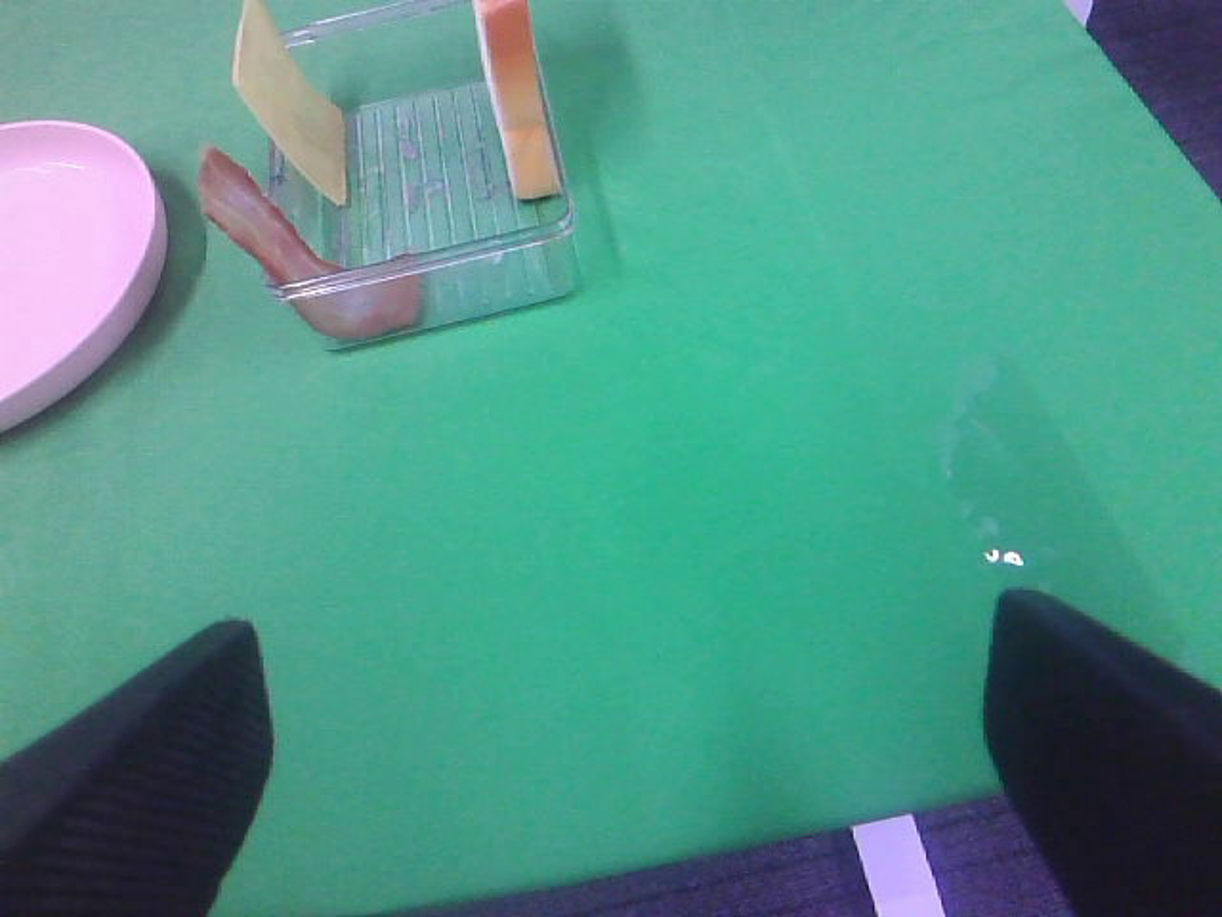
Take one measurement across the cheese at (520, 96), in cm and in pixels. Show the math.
True size ≈ 2.1 cm
Endpoints: (493, 101), (540, 93)
Size in pixels = √((540 − 493)² + (101 − 93)²) = 48 px
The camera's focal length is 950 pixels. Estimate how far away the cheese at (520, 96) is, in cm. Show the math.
Depth = focal length × true size / size in pixels = 950 × 2.1 / 48 = 41.6 cm
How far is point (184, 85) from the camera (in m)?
0.56
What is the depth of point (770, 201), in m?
0.45
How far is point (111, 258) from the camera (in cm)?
47.5
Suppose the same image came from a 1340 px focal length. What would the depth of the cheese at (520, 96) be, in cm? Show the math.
Depth = focal length × true size / size in pixels = 1340 × 2.1 / 48 = 58.6 cm
